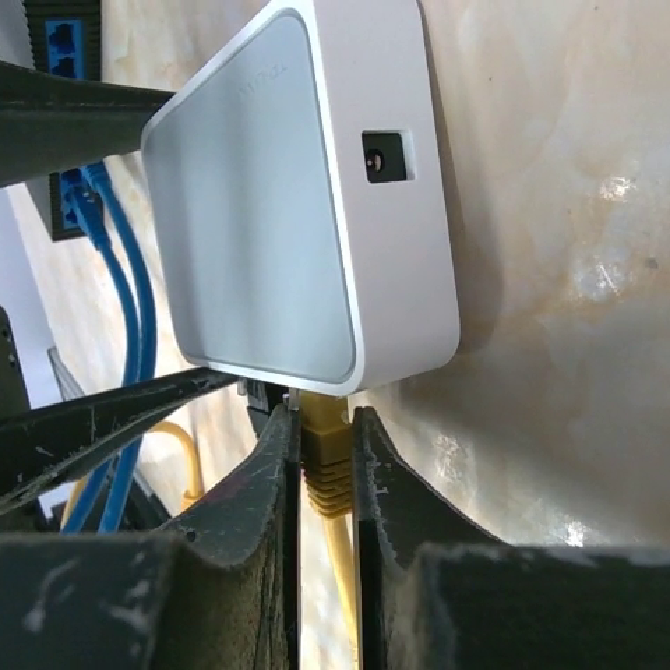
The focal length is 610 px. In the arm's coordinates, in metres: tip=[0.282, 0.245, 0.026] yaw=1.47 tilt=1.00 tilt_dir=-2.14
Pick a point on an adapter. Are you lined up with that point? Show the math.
Adapter: pixel (293, 152)
Where the gripper would land if lowered straight down: (380, 402)
Offset right in the image ≈ 0.006 m (as if seen from straight overhead; perspective puts the point's pixel left of the landing spot)
Offset up in the image ≈ 0.067 m
Image right, in the arm's axes = (cos(yaw), sin(yaw)) = (cos(1.47), sin(1.47)) = (0.101, 0.995)
Image up, in the arm's axes = (-sin(yaw), cos(yaw)) = (-0.995, 0.101)
Move = offset right * image right + offset up * image up = 0.006 * (0.101, 0.995) + 0.067 * (-0.995, 0.101) = (-0.066, 0.013) m
New position = tip + move = (0.282, 0.245) + (-0.066, 0.013) = (0.216, 0.258) m
Length of the move = sqrt((-0.066)^2 + 0.013^2) = 0.067 m
Lined up (within 0.02 m)? 0.067 >= 0.02, so no
